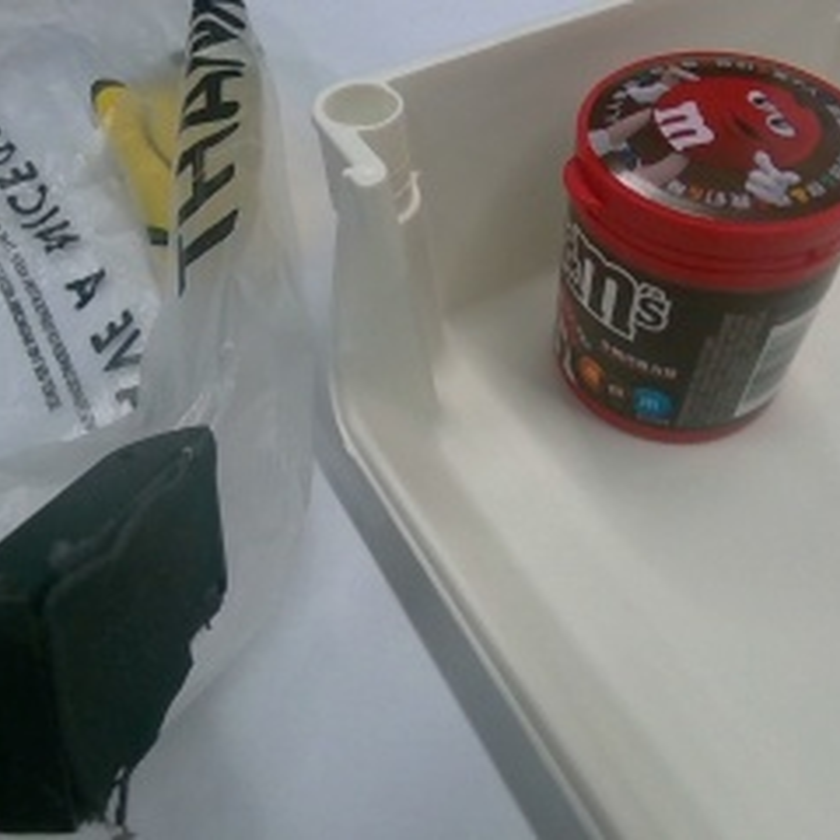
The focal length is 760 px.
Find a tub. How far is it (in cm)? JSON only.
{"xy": [715, 246], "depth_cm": 14.8}
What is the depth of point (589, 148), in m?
0.16
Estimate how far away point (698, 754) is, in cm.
16.0
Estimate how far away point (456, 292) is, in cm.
21.9
